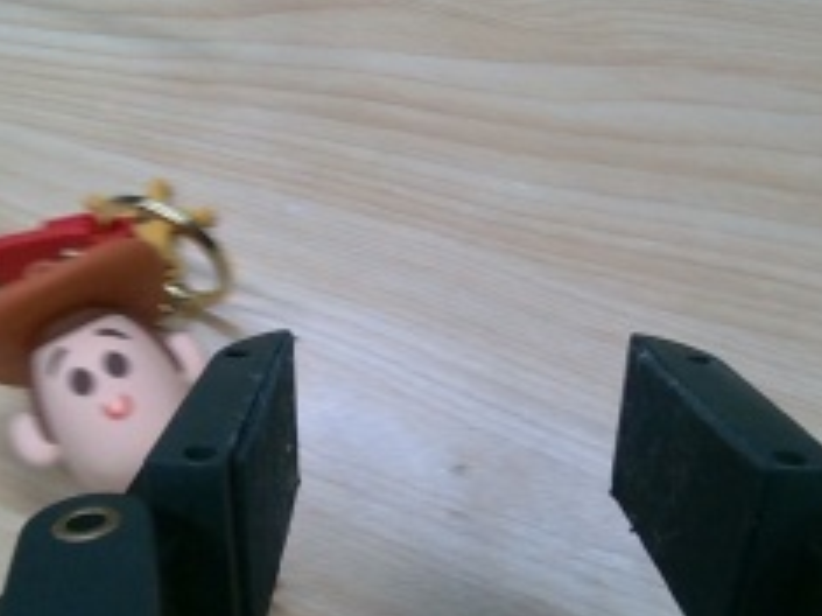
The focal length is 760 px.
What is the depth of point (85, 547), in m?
0.064
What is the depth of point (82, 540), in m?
0.066
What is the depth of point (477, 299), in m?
0.166
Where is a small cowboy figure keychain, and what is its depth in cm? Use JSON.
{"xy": [68, 337], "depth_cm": 13.2}
